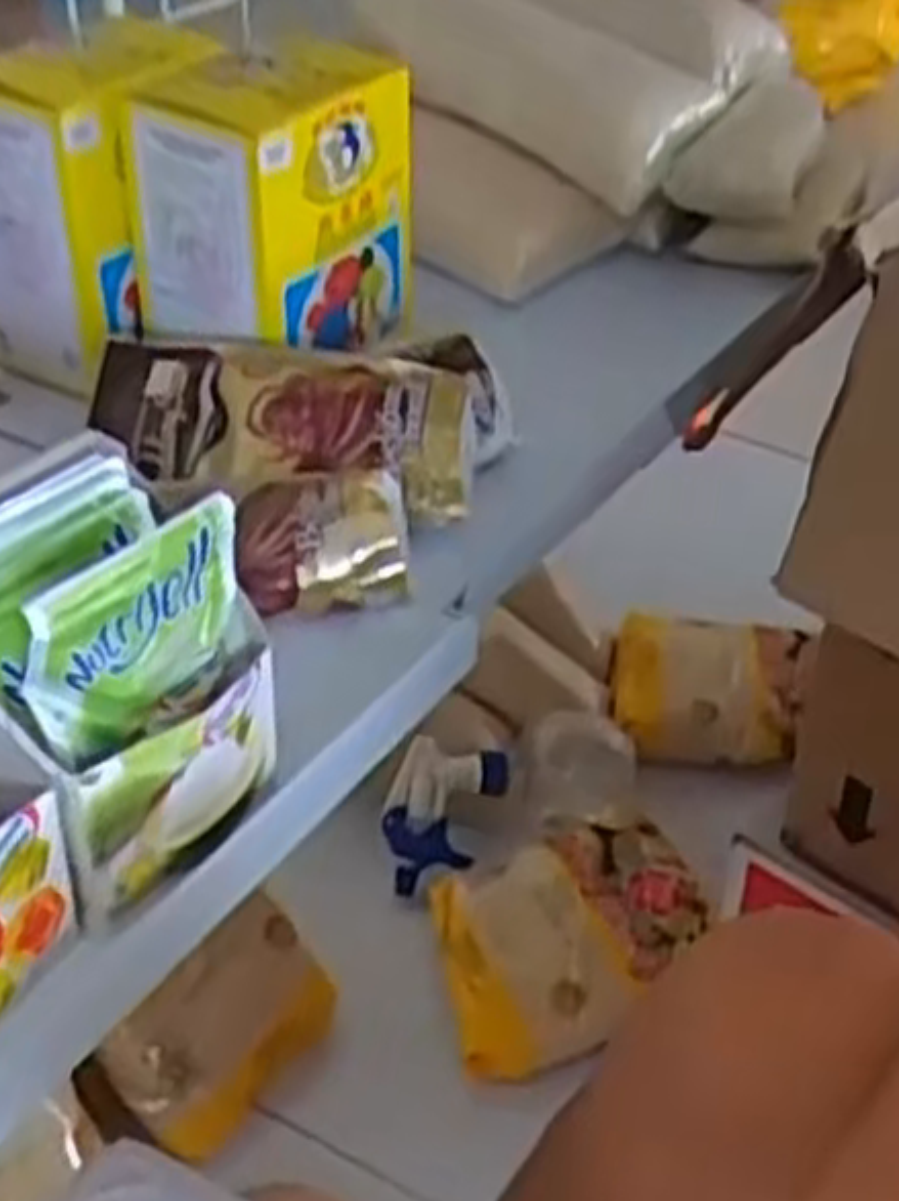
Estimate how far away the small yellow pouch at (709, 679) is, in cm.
118.0
